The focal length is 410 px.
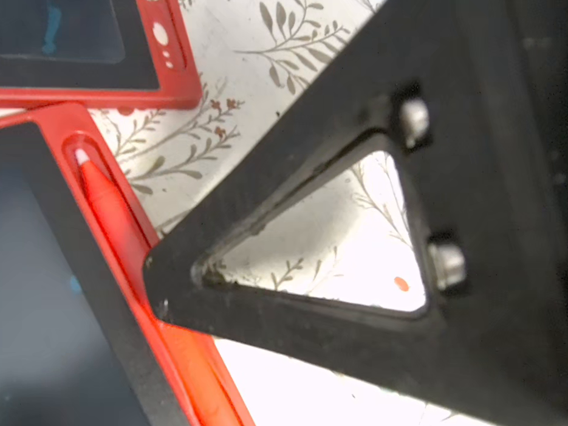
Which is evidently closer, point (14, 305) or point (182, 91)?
point (14, 305)

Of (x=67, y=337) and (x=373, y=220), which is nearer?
(x=67, y=337)

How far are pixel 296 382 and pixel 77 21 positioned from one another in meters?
0.123

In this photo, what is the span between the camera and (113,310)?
98mm

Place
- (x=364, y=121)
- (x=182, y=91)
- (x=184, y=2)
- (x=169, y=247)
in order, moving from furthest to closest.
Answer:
(x=184, y=2)
(x=182, y=91)
(x=169, y=247)
(x=364, y=121)

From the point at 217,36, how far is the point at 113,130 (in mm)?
61

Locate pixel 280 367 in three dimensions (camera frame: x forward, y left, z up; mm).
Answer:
(120, 2, -44)

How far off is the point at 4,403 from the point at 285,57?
150 mm

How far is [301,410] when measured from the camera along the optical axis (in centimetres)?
11.8

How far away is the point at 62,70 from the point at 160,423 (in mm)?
96

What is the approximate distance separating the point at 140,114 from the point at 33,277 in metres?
0.059

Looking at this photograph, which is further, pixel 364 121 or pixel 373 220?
pixel 373 220

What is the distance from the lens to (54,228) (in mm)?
98

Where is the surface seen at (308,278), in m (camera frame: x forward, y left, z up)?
(0.139, -0.007, -0.021)

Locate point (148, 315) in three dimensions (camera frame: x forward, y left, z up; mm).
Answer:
(102, 36, -26)

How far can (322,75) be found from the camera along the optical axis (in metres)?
0.065

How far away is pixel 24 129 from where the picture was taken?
4.07 inches

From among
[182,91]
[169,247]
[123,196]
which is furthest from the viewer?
[182,91]

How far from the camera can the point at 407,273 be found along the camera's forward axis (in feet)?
0.545

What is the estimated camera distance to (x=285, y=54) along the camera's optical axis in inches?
6.97

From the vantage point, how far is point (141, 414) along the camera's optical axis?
92mm

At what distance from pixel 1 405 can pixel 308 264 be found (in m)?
0.097

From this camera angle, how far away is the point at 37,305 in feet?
0.290
